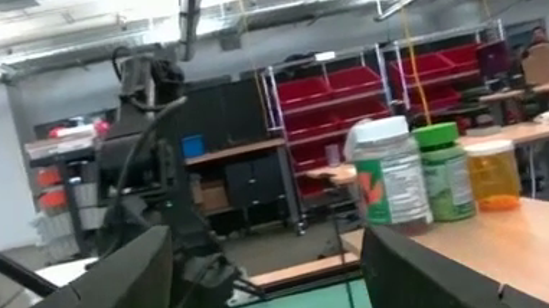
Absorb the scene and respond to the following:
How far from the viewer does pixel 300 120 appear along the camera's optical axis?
14.497 ft

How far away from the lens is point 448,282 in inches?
3.06

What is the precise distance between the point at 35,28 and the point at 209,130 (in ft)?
7.11

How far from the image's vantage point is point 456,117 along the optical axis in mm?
4347

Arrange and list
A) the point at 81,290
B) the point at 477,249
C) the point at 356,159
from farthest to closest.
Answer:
the point at 356,159 > the point at 477,249 > the point at 81,290

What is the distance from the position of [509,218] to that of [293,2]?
4.75m

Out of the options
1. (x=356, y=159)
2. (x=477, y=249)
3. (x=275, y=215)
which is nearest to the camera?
(x=477, y=249)

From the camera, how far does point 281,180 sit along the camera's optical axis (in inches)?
165.31

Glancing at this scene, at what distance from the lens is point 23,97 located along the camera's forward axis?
5.11m

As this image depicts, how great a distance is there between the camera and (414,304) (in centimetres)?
8.5

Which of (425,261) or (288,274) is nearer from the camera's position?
(425,261)

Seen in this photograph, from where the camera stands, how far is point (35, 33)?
181.93 inches

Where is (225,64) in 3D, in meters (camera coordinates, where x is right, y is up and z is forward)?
(-0.550, 0.981, 5.077)

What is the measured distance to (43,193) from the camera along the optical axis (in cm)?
254.4

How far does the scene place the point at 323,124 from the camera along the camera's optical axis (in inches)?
175.10

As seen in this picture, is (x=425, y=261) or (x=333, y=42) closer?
(x=425, y=261)

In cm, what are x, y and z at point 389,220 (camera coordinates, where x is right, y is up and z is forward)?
(10.8, -6.4, 45.9)

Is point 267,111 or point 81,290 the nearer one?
point 81,290

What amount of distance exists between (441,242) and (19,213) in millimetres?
5642

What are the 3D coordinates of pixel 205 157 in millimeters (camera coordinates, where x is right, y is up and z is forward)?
(-616, -33, 4040)

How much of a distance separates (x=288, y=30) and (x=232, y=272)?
4.87 meters

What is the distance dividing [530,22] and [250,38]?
3.00m

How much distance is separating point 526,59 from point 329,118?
1633 millimetres
